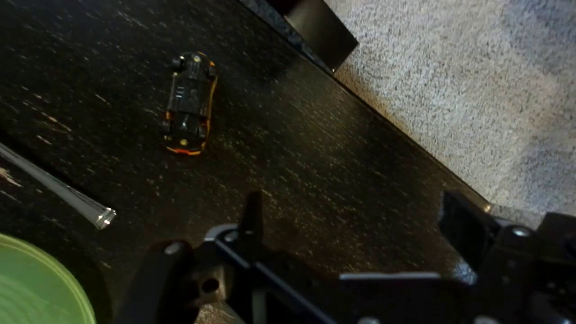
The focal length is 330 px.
Q: Please verify whether the lens is less than 15 cm from the glossy handle at (72, 197). (Y/N)
A: N
Q: Range to the toy car at (191, 103)?
A: 23.5 cm
Q: need distance the toy car at (191, 103) to the shallow green bowl at (35, 283)
A: 17.3 cm
Q: Please tell me the depth of the shallow green bowl at (35, 283) as seen from the camera.
A: 24.0 cm
Q: i need the depth for the spot at (123, 274)
A: 25.3 cm
Q: How far are the scuffed black coffee table at (306, 148) and the glossy handle at (72, 197) from each other?
A: 17.9 cm
Q: What is the depth value of the spot at (72, 188)?
A: 23.9 cm
Q: Please give distance of the spot at (298, 15) from the spot at (300, 240).
A: 40.7 cm
